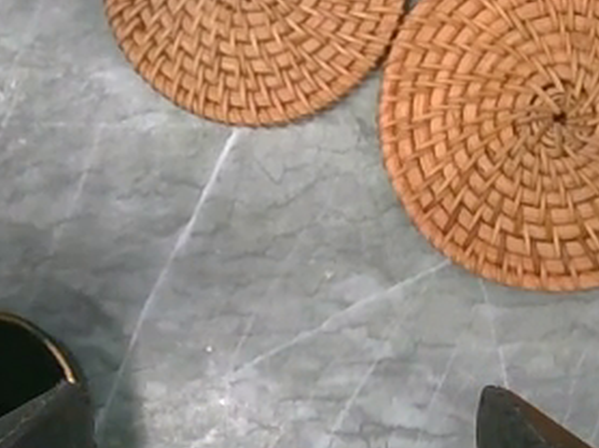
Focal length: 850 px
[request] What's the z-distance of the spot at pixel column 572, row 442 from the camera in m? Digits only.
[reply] 0.110
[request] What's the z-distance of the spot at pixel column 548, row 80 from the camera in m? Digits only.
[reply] 0.251
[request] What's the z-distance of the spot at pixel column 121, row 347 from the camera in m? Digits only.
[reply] 0.287
